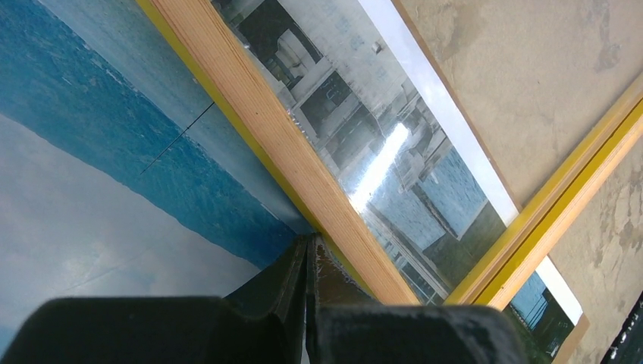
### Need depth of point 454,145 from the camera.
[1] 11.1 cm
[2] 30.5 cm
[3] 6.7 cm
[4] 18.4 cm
4

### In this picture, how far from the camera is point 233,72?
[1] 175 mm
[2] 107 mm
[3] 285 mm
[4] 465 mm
2

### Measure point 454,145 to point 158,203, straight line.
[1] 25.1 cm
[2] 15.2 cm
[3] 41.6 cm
2

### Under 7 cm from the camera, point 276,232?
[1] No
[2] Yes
1

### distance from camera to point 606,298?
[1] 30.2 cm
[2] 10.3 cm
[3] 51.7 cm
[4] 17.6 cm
1

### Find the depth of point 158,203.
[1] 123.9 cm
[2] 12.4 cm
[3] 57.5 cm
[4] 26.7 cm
2

